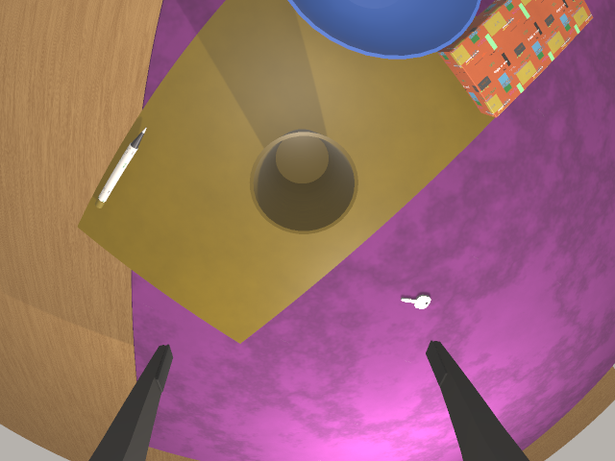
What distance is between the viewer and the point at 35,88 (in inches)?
35.06

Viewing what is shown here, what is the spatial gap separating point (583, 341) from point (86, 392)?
8.814ft

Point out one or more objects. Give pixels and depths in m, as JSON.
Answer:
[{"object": "cup", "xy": [304, 182], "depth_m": 0.339}, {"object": "box", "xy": [512, 47], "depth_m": 0.247}, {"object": "key", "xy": [419, 301], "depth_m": 0.420}, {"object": "pen", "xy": [119, 170], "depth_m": 0.316}]

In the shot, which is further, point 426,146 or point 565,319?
point 565,319

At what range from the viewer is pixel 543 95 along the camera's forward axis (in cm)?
29.8

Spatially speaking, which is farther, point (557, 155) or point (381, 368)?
point (381, 368)

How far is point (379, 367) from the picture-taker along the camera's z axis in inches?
19.14

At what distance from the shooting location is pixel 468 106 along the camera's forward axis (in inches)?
12.08

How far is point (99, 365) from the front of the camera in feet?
5.310

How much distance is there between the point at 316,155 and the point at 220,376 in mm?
385

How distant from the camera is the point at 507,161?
1.102 feet

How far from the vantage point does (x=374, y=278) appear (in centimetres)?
40.3

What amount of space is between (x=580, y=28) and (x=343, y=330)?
0.492m

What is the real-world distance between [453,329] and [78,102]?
132.5cm

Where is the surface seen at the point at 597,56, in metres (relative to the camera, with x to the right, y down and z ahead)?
(0.382, -0.220, 0.267)

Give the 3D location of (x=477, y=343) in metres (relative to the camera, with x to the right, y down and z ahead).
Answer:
(0.283, 0.183, 0.475)

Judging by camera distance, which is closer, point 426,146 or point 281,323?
point 426,146

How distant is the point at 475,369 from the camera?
0.509 m
